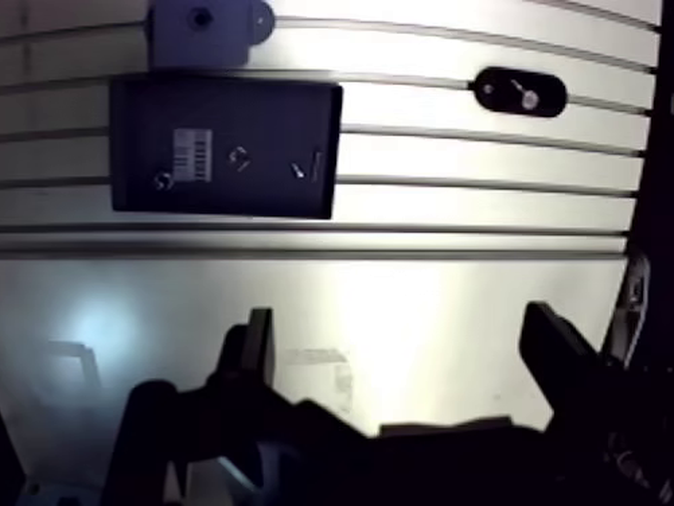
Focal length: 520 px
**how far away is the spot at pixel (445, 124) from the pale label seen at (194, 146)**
9.6 in

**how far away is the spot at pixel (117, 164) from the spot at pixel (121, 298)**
5.9 in

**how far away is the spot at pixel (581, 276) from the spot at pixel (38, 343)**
25.2 in

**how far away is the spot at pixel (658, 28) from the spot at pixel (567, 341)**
21.0 in

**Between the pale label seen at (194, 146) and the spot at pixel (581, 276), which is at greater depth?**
The spot at pixel (581, 276)

